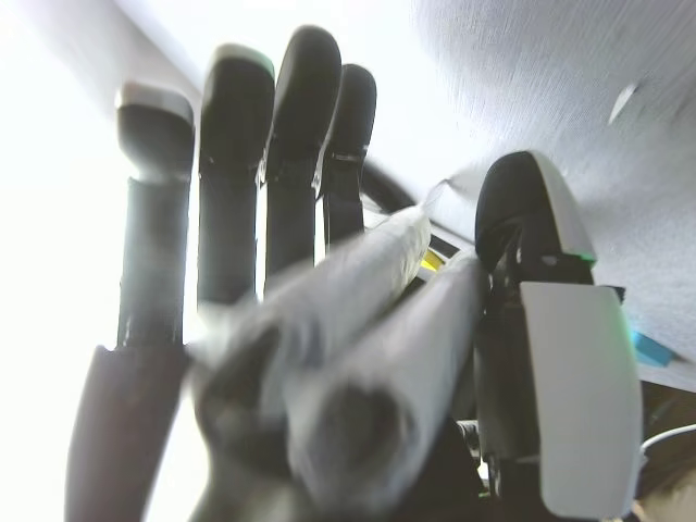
Along the camera's viewing axis, the spot at (674, 258) is 6.3 inches out.
The estimated depth of the spot at (620, 21) from the camera is 3.3 inches.
The spot at (514, 36) is at a depth of 4.1 inches.
The photo places the spot at (646, 60) at a depth of 3.4 inches.
Taking depth into account, the spot at (514, 36) and the spot at (679, 144) are 2.5 inches apart.
The camera sees the spot at (679, 144) at a depth of 4.1 inches.
The distance between the lens and the spot at (523, 83) is 4.7 inches.
